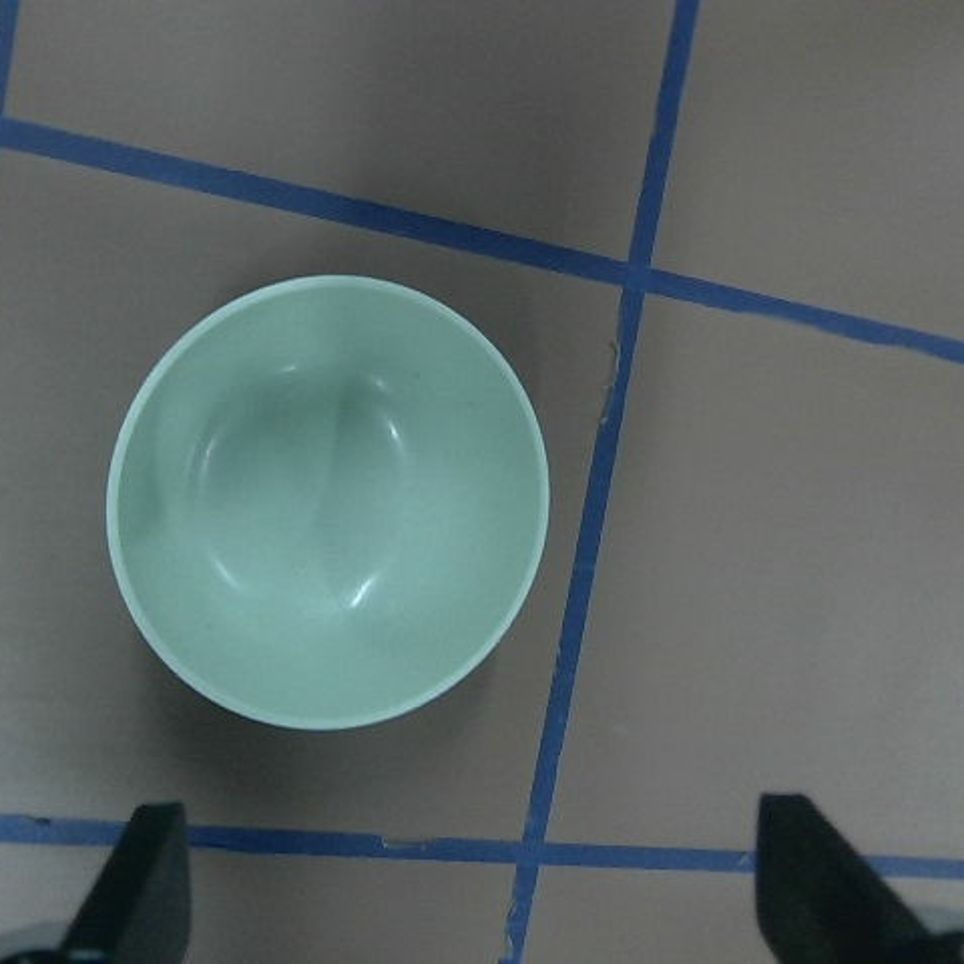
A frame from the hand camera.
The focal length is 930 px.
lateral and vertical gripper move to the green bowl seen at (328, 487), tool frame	Left by 4 cm, up by 4 cm.
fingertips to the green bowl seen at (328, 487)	19 cm.
